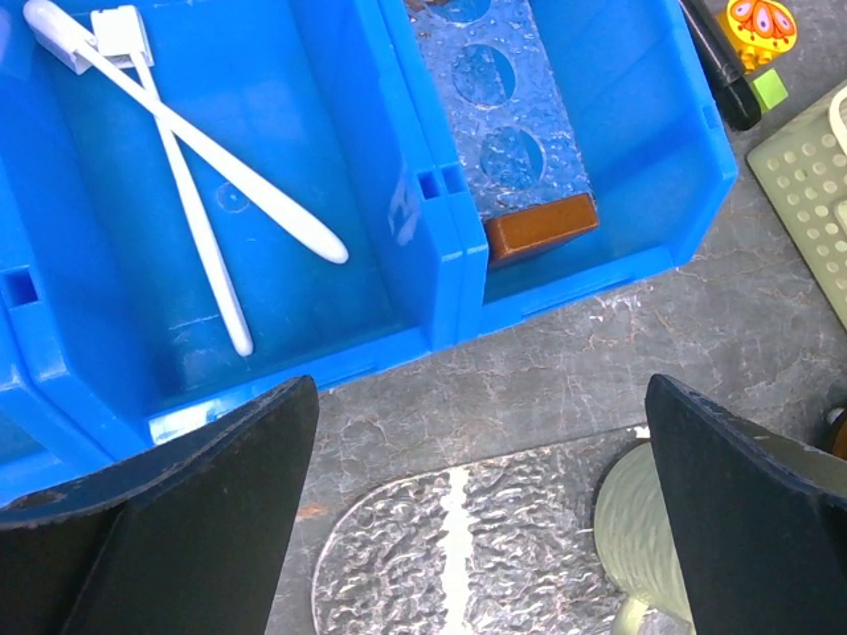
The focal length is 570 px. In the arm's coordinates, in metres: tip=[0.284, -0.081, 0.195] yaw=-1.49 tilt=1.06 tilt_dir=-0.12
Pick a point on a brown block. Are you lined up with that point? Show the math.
Brown block: at (539, 226)
Going straight down, the gripper lands at: (377, 399)
Gap right in the image ~ 0.064 m
Gap up in the image ~ 0.080 m
Image right, in the arm's axes = (cos(yaw), sin(yaw)) = (cos(-1.49), sin(-1.49)) = (0.081, -0.997)
Image up, in the arm's axes = (-sin(yaw), cos(yaw)) = (0.997, 0.081)
Move = gap right * image right + gap up * image up = 0.064 * (0.081, -0.997) + 0.080 * (0.997, 0.081) = (0.085, -0.057) m
New position = tip + move = (0.284, -0.081) + (0.085, -0.057) = (0.369, -0.138) m
Distance to move = sqrt(0.085**2 + (-0.057)**2) = 0.102 m
Lined up (within 0.02 m)? 0.102 >= 0.02, so no
